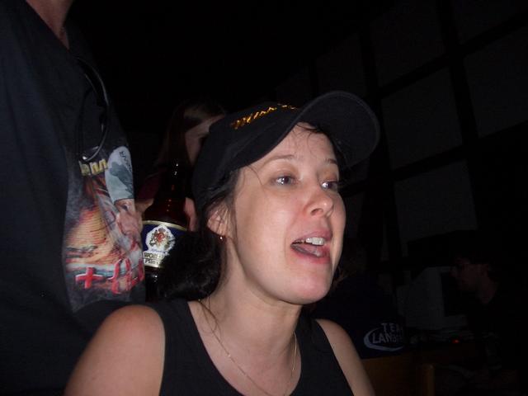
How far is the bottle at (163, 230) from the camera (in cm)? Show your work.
Endpoints: (176, 162), (147, 299)
Real size ≈ 20.0 cm
Size in pixels = √((176 − 147)² + (299 − 162)²) = 140 px
Focal length ≈ 530 px
Distance from the camera = focal length × real size ÷ size in pixels = 530 × 20.0 ÷ 140 = 75.7 cm
